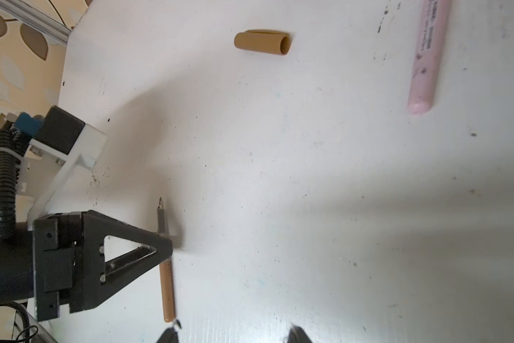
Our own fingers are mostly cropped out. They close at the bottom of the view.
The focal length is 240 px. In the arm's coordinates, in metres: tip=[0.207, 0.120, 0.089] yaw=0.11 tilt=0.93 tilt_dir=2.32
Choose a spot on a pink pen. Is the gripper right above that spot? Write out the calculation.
Pink pen: at (427, 56)
Where the gripper would land: (310, 310)
Gap right in the picture ≈ 0.079 m
Gap up in the picture ≈ 0.126 m
Picture right, in the arm's axes = (cos(yaw), sin(yaw)) = (cos(0.11), sin(0.11)) = (0.994, 0.110)
Picture up, in the arm's axes = (-sin(yaw), cos(yaw)) = (-0.110, 0.994)
Move = gap right · picture right + gap up · picture up = 0.079 · (0.994, 0.110) + 0.126 · (-0.110, 0.994) = (0.065, 0.134) m
Goal = tip + move = (0.207, 0.120) + (0.065, 0.134) = (0.272, 0.254) m
Distance to move = √(0.065² + 0.134²) = 0.149 m
Lined up (within 0.02 m)? 0.149 ≥ 0.02, so no
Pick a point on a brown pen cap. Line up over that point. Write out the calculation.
Brown pen cap: at (262, 42)
Where the gripper would land: (310, 310)
Gap right in the picture ≈ -0.019 m
Gap up in the picture ≈ 0.195 m
Picture right, in the arm's axes = (cos(yaw), sin(yaw)) = (cos(0.11), sin(0.11)) = (0.994, 0.110)
Picture up, in the arm's axes = (-sin(yaw), cos(yaw)) = (-0.110, 0.994)
Move = gap right · picture right + gap up · picture up = -0.019 · (0.994, 0.110) + 0.195 · (-0.110, 0.994) = (-0.040, 0.192) m
Goal = tip + move = (0.207, 0.120) + (-0.040, 0.192) = (0.167, 0.312) m
Distance to move = √((-0.040)² + 0.192²) = 0.196 m
Lined up before moving (within 0.02 m)? 0.196 ≥ 0.02, so no
